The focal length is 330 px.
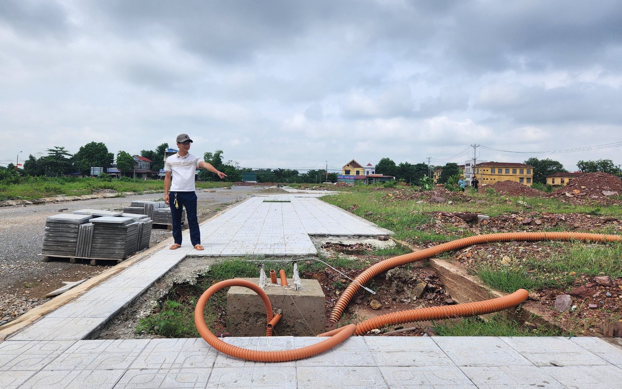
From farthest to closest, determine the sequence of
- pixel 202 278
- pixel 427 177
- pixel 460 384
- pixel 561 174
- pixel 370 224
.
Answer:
pixel 561 174, pixel 427 177, pixel 370 224, pixel 202 278, pixel 460 384

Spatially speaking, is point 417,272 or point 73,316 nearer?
point 73,316

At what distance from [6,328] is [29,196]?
51.9 ft

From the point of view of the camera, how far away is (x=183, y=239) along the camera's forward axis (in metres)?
5.65

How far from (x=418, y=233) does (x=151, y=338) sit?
461 centimetres

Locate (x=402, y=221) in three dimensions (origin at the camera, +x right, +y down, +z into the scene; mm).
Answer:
(1979, 577, 7195)

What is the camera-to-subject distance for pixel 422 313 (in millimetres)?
2717

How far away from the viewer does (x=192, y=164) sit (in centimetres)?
474

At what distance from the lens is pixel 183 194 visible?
15.6ft

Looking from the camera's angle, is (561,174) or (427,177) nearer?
(427,177)

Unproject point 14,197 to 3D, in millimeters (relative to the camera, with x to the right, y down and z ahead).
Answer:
(-12126, 126, 13609)

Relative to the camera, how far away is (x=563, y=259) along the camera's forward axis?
355cm

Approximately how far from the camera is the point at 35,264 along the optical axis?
4355 millimetres

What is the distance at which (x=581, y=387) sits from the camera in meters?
1.66

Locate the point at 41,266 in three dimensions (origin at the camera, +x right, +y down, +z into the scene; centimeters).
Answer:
(-350, 93, 433)

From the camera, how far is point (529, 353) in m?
2.02

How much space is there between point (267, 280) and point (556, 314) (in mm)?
2449

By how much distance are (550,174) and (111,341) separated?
81.7 metres

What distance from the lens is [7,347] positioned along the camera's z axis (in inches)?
77.2

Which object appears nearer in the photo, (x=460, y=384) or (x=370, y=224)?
(x=460, y=384)

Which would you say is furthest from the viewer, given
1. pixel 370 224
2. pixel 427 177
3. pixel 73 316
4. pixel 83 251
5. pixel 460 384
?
pixel 427 177

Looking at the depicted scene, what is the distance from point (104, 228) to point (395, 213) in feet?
21.2

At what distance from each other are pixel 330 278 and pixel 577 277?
7.92 feet
